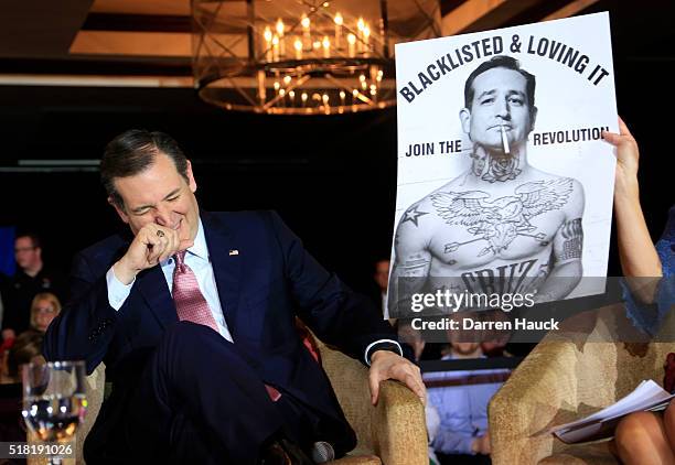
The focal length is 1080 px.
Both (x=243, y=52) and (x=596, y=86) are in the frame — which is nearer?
(x=596, y=86)

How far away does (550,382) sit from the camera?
99.1 inches

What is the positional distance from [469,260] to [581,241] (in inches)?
10.3

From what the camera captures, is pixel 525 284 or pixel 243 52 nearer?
pixel 525 284

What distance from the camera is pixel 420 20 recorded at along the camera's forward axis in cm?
561

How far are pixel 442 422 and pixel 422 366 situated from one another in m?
0.33

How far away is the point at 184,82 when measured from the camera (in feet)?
30.0

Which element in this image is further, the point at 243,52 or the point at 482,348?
the point at 243,52

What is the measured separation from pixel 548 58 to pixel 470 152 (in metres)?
0.28

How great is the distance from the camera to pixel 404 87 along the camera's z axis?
2.57 metres

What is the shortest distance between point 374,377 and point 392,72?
349 cm

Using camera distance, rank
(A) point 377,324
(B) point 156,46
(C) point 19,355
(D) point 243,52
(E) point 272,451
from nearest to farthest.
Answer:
1. (E) point 272,451
2. (A) point 377,324
3. (C) point 19,355
4. (D) point 243,52
5. (B) point 156,46

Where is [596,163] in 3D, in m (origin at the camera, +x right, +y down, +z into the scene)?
(0.58, -0.15, 2.42)

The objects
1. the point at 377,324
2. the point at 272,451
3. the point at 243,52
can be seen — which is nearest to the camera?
the point at 272,451

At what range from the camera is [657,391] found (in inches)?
87.0

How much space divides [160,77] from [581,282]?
7.09 meters

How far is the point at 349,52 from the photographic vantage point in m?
5.67

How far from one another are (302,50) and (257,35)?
10.0 inches

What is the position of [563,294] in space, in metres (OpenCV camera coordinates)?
(0.51, 0.14, 2.46)

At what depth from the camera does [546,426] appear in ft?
7.98

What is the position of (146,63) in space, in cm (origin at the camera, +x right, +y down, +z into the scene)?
(-148, -131, 838)

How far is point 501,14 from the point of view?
6.98 metres

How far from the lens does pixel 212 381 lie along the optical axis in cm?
230
